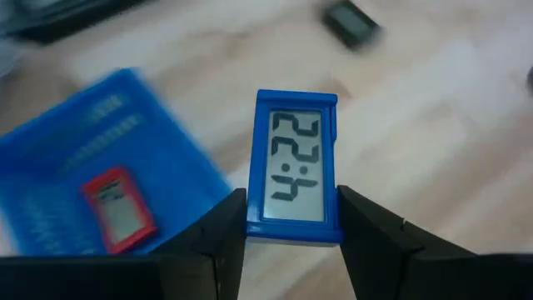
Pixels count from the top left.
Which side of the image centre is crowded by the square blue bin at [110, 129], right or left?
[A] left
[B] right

[A] left

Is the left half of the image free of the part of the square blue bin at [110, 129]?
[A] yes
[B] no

[B] no

